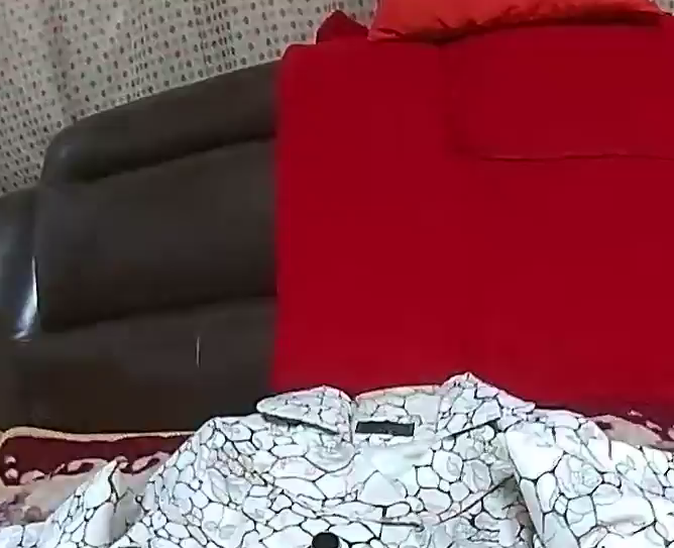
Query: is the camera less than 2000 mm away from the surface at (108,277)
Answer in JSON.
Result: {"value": true}
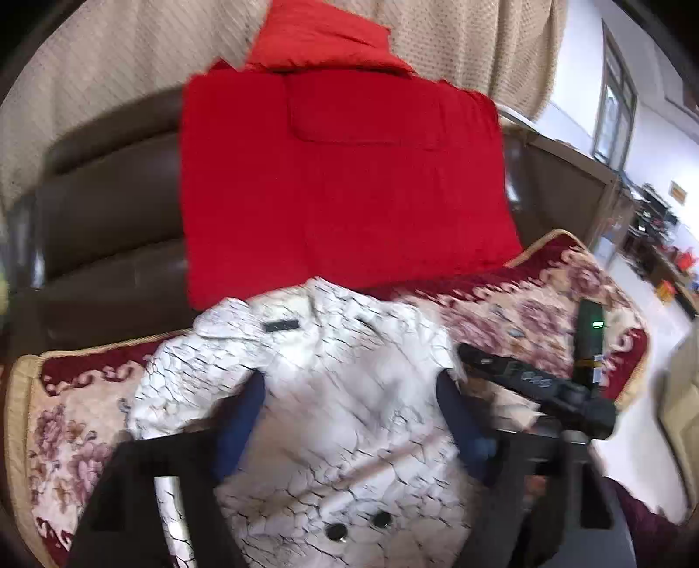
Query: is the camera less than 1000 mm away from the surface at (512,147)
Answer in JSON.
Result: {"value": true}
